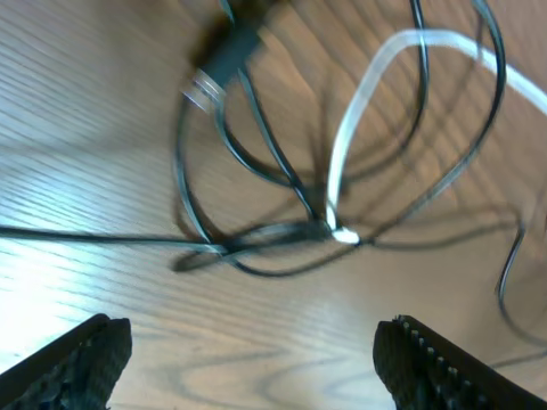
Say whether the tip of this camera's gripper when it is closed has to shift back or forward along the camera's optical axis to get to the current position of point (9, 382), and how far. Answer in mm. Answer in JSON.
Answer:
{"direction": "back", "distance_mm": 37}

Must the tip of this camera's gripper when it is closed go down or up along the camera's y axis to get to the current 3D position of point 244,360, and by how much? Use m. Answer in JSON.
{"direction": "down", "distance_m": 0.095}

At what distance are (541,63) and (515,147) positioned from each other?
0.224 ft

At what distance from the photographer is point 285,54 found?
0.617 feet

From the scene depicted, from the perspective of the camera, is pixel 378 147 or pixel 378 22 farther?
pixel 378 147

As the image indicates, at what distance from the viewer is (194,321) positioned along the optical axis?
256 mm

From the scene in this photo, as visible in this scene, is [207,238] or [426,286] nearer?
[207,238]

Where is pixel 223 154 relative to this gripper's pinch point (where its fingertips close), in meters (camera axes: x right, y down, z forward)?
(-0.021, -0.062, 0.106)

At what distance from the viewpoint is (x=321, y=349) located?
0.345 metres

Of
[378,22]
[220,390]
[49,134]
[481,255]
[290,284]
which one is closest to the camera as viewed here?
[49,134]

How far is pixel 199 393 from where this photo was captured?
0.301 metres

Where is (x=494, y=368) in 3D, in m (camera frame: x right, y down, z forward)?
(0.343, 0.256, 0.592)

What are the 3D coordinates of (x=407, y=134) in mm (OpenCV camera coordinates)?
(90, -47, 255)

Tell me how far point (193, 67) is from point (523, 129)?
0.906 ft

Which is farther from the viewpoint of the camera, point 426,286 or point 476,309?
point 476,309

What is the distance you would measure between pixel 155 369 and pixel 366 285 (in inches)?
7.22

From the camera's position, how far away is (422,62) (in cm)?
22.9

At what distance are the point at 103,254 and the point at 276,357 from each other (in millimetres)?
187

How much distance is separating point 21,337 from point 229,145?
16.3cm

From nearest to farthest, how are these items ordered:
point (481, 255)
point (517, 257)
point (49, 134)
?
point (49, 134), point (481, 255), point (517, 257)

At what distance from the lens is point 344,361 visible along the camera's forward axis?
0.377 metres

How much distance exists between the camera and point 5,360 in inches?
8.09

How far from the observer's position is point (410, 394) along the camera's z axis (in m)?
0.087

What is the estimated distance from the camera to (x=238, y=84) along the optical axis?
185 millimetres

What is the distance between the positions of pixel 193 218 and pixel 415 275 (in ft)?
0.761

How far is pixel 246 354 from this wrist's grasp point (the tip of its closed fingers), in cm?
22.5

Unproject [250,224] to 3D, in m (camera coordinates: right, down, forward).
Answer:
(-0.015, 0.013, 0.234)
